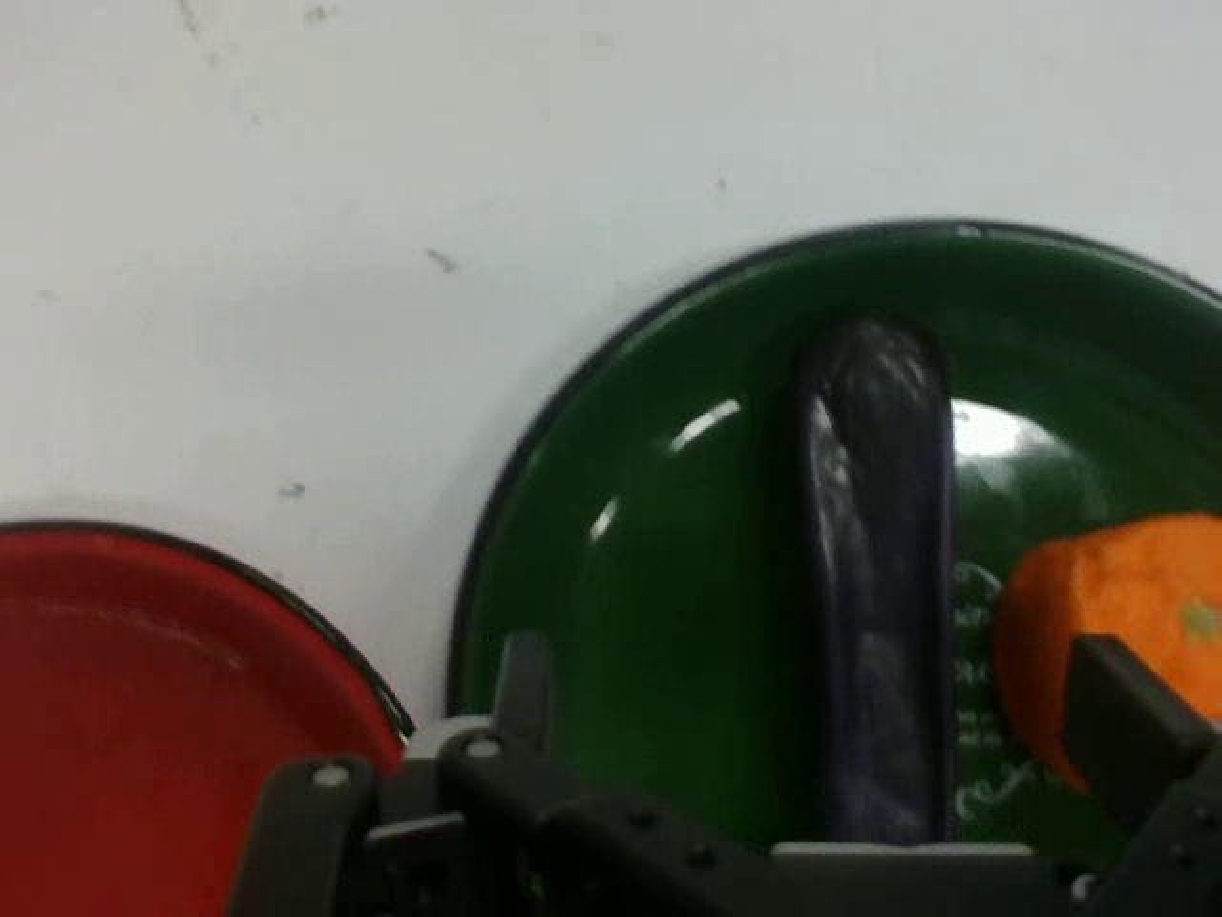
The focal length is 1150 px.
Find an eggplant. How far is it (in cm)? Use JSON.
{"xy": [871, 377], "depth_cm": 27.2}
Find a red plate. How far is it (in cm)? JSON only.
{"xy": [163, 673], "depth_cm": 29.6}
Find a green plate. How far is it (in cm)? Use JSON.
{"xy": [638, 539], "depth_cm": 29.5}
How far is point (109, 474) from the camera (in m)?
0.322
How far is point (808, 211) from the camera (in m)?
0.320
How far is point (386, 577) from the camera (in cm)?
30.3
